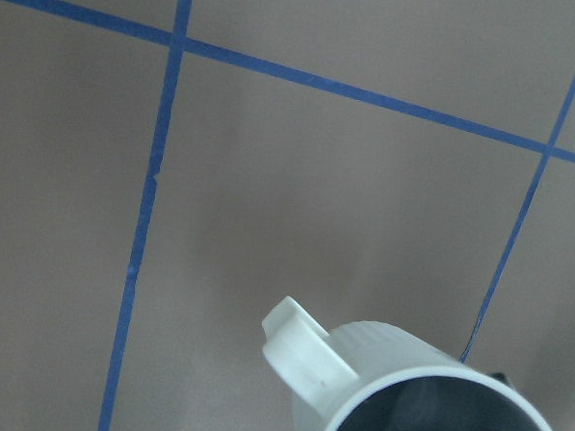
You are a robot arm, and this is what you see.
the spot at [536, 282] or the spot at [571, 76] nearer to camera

The spot at [571, 76]

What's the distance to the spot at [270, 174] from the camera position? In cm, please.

38.4 centimetres

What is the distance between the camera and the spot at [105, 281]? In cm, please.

36.5 centimetres

